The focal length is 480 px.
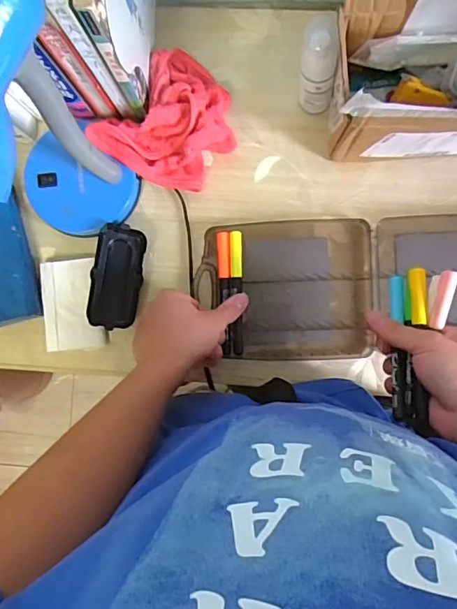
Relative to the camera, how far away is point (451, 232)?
524 mm

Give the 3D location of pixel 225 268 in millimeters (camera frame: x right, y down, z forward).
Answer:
(-3, -39, 523)

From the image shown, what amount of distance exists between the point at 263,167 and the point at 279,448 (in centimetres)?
35.5

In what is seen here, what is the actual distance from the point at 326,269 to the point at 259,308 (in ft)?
0.282

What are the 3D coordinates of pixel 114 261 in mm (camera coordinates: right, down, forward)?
(-125, -47, 528)

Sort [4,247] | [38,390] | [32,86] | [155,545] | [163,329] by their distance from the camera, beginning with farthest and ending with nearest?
[38,390] > [4,247] > [163,329] > [32,86] > [155,545]

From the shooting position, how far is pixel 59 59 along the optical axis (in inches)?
16.53

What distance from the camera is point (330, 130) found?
1.728ft

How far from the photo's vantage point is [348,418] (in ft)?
1.042

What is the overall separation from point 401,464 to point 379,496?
0.042m

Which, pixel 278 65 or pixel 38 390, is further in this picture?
pixel 38 390

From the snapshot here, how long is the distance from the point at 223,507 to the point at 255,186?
38.0cm

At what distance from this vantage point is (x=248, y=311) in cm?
53.9

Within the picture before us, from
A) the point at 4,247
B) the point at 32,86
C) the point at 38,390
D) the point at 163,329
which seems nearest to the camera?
the point at 32,86

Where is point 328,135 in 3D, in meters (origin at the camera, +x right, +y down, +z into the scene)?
(0.110, -0.187, 0.529)

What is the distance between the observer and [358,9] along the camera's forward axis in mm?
415

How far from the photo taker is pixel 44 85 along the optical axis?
0.346m

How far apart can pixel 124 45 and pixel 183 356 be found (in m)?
0.281

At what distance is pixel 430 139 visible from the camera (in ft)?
1.510

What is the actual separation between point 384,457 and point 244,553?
0.333 feet

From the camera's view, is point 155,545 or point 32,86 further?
point 32,86

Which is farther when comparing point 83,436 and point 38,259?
point 38,259

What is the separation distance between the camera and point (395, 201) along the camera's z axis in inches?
20.71
